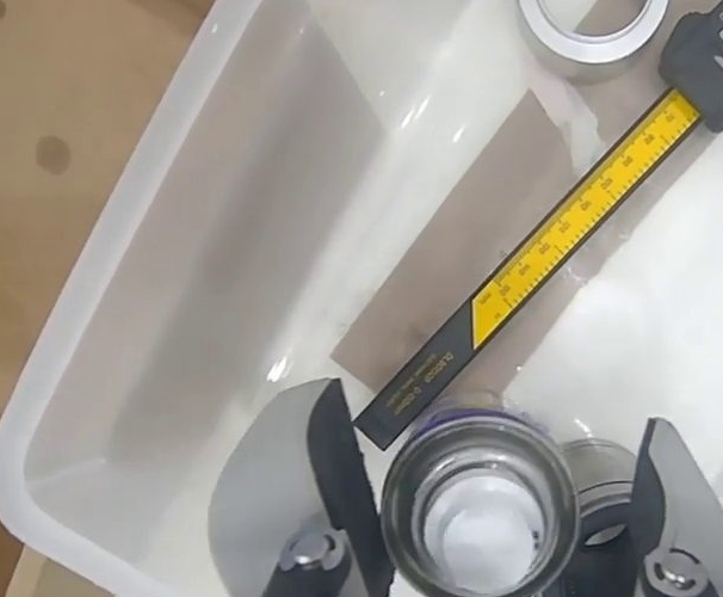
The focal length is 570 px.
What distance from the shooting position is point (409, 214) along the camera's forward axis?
21.6 cm

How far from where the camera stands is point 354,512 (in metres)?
0.109

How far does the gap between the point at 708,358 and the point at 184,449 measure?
0.189m

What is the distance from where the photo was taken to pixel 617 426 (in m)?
0.195

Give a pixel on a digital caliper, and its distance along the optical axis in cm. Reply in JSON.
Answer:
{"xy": [610, 191], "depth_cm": 19.4}

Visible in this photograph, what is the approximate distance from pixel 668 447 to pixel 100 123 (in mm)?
225

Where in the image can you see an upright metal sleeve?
[477,524]

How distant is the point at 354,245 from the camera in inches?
8.67

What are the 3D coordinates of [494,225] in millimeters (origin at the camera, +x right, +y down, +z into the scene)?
(47, -27, 209)

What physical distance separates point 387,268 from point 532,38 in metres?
0.090

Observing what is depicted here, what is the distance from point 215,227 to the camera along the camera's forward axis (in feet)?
0.514

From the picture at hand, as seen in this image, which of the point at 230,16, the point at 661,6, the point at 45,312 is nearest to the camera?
the point at 230,16

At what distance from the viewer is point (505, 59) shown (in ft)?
0.694

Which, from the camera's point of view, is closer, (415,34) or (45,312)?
(415,34)

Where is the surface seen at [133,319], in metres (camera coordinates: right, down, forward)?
(-0.051, 0.005, 0.146)

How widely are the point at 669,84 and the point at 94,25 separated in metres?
0.202

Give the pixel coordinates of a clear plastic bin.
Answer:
(143,166)

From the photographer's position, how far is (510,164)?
0.686 feet

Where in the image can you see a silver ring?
[592,1]

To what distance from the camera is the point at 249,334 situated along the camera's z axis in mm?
211

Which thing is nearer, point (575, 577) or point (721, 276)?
point (575, 577)
